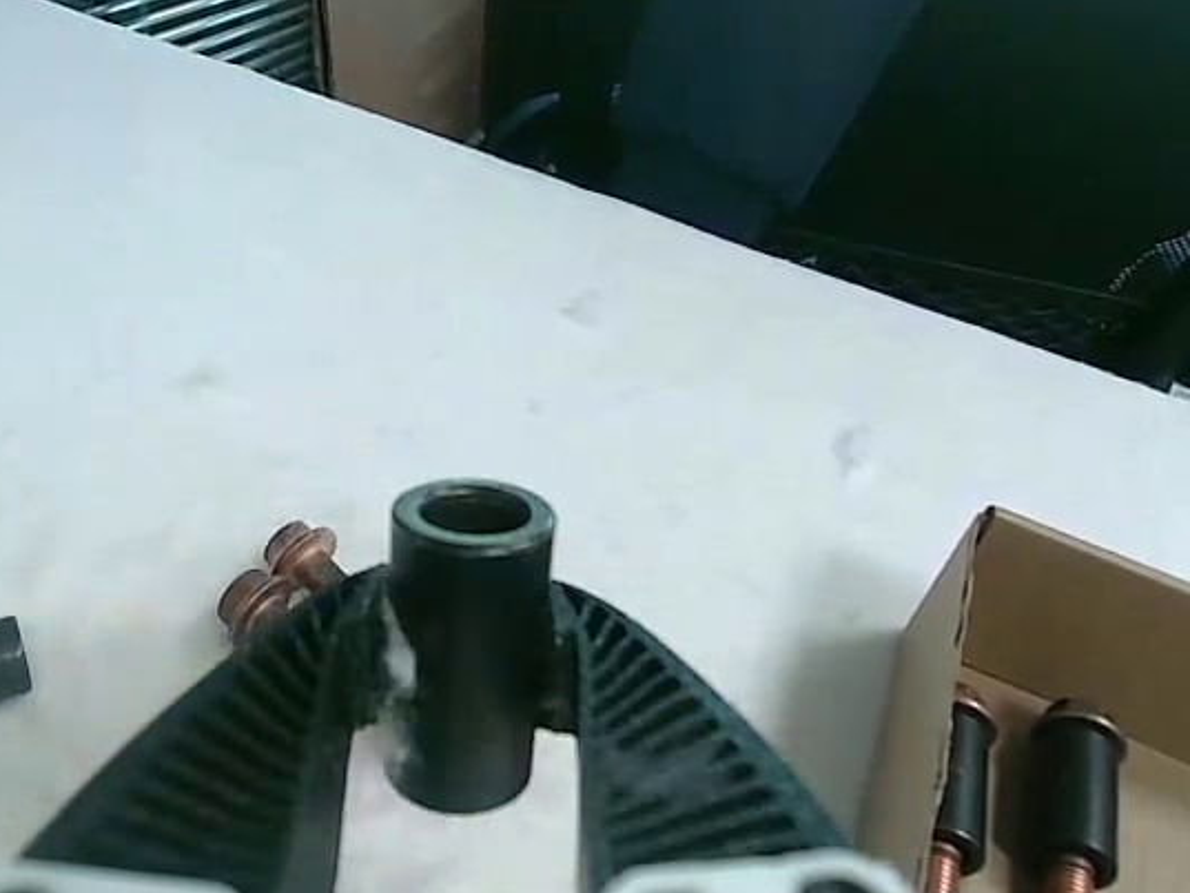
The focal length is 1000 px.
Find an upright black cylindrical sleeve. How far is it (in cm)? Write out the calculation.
Pixel: (470, 550)
Endpoints: (461, 814), (476, 480)
Size in pixels = √((476 - 461)² + (814 - 480)²) = 334 px
True size ≈ 4.3 cm
Distance = focal length · true size / size in pixels = 1000 · 4.3 / 334 = 12.9 cm
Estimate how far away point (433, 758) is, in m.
0.126
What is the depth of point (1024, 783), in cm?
25.0
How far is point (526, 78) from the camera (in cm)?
165.4
